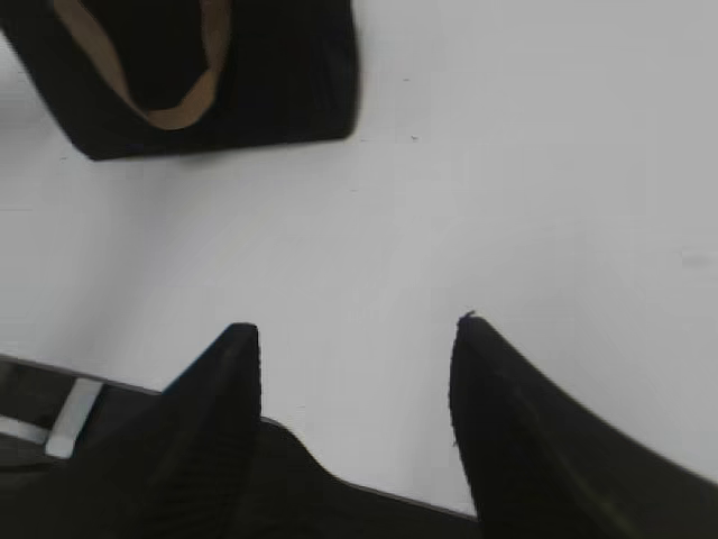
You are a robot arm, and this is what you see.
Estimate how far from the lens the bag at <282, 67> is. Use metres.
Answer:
The camera is 0.414 m from the bag at <282, 67>.
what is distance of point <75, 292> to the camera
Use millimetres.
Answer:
It's 427 mm away.
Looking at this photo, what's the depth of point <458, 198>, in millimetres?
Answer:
Around 417 mm.
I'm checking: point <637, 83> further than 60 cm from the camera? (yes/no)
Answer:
no
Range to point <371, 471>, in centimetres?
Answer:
Approximately 33.6 cm.
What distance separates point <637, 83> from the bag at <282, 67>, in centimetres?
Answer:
Roughly 28.2 cm.
